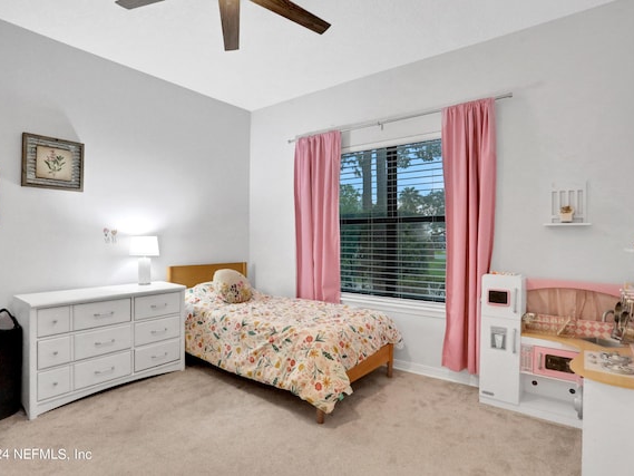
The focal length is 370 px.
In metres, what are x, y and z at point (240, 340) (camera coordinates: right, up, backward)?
(-0.62, -0.83, -3.01)

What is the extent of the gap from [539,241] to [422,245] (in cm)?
98

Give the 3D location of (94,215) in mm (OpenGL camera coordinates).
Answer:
(-1992, 199, -3369)

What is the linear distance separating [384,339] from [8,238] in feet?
10.0

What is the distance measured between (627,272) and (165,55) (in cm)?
398

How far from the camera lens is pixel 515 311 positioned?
2.60 metres

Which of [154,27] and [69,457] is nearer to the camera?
[69,457]

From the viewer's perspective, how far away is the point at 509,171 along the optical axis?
288 cm

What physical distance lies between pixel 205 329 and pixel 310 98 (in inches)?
105

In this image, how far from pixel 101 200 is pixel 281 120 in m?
2.12

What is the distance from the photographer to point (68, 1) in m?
2.58

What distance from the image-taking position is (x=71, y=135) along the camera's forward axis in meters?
3.24

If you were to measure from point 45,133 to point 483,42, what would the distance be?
367 cm

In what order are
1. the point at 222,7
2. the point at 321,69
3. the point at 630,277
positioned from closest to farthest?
the point at 222,7 < the point at 630,277 < the point at 321,69

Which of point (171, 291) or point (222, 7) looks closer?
point (222, 7)

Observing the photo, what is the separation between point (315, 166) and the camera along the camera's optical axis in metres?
3.96

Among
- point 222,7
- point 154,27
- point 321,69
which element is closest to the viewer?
point 222,7

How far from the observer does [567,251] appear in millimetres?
2640

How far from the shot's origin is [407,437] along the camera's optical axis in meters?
2.25

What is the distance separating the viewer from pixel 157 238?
3.72 meters

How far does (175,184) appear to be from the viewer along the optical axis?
13.1ft

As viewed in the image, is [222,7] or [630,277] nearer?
[222,7]

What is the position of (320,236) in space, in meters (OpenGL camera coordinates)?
(0.04, 0.01, -3.92)
